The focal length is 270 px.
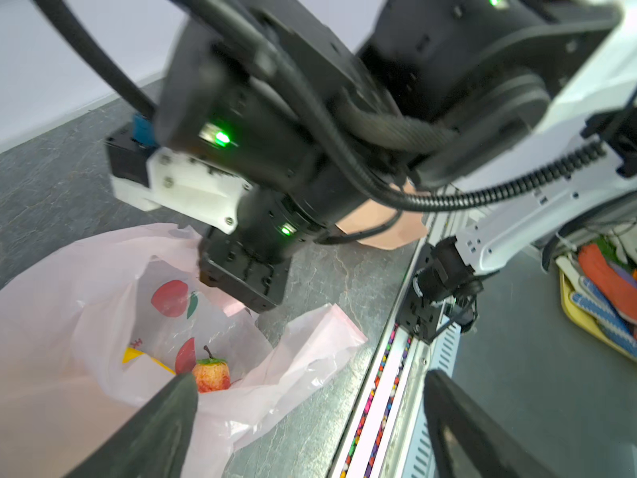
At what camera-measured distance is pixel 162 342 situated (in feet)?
1.22

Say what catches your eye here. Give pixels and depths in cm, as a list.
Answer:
- round red-yellow fruit (213,375): 33.5 cm

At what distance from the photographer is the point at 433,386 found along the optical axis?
8.7 cm

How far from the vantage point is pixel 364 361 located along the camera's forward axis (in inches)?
17.48

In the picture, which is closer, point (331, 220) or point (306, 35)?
point (306, 35)

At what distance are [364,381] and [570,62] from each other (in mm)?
426

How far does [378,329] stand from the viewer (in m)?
0.48

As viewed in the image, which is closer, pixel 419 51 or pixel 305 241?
pixel 419 51

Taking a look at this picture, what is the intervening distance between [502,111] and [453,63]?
0.083 feet

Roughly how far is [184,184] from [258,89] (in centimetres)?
11.0

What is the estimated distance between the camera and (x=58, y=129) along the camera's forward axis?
1.592 ft

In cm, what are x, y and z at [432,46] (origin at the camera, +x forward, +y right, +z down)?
(11.2, 4.6, -7.4)

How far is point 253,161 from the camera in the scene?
109 mm

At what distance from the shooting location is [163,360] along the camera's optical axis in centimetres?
36.4

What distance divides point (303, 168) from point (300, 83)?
0.04 metres

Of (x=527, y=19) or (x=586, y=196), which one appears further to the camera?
(x=586, y=196)

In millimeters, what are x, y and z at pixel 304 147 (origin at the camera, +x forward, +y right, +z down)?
(114, -6, -37)

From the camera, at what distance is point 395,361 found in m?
0.46
